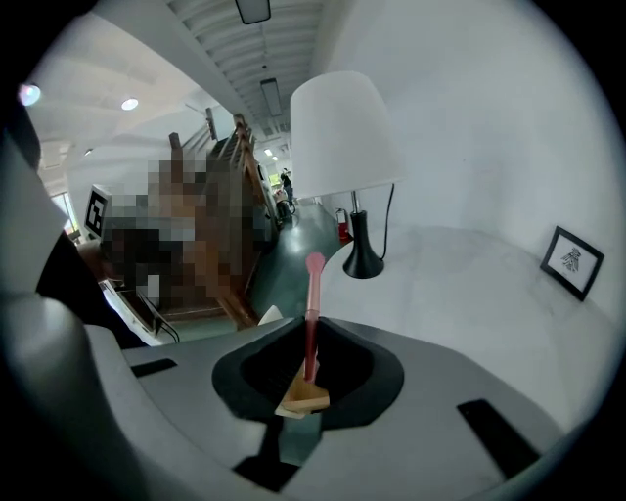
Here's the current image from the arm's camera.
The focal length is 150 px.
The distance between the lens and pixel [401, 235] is 43.0 cm.
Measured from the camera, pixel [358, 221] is 29.0 cm away.
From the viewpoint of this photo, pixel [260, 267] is 208.0 cm away.
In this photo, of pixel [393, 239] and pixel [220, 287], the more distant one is pixel [220, 287].
